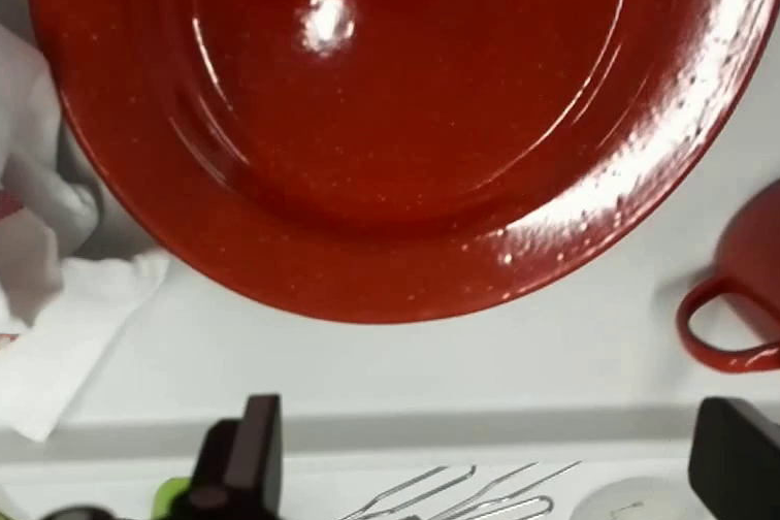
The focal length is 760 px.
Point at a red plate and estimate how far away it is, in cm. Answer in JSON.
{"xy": [388, 134], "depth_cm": 30.1}
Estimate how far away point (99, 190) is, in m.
0.31
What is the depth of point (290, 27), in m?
0.28
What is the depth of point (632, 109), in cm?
28.9
